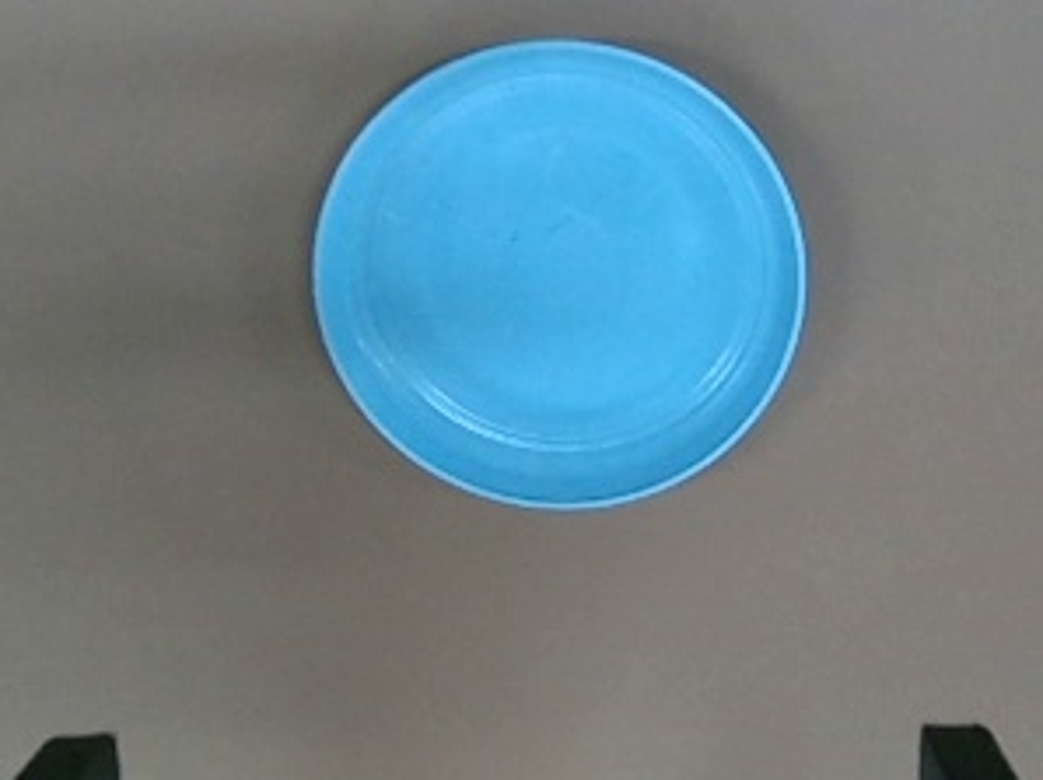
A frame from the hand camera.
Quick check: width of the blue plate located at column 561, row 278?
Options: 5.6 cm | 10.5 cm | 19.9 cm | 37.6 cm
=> 19.9 cm
